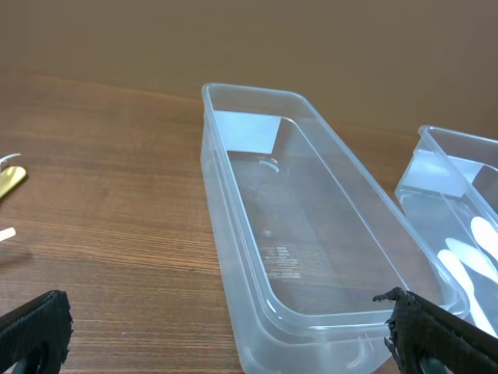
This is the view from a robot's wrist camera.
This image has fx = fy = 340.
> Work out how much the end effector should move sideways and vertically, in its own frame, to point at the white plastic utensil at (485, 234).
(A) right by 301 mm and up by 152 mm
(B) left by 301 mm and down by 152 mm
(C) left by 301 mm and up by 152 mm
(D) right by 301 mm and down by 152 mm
(D)
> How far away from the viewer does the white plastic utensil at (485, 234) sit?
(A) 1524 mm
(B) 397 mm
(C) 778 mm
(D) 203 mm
(B)
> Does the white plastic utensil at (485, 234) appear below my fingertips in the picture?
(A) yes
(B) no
(B)
